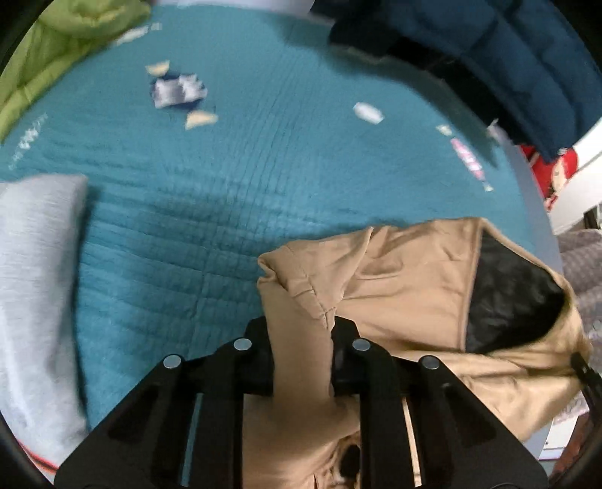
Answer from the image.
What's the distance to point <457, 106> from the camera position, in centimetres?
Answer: Close to 45.9 centimetres.
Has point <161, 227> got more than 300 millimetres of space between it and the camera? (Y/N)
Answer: N
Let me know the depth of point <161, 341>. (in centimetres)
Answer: Roughly 12.1 centimetres.
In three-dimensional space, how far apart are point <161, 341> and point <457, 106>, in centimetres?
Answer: Estimated: 77.8 centimetres.
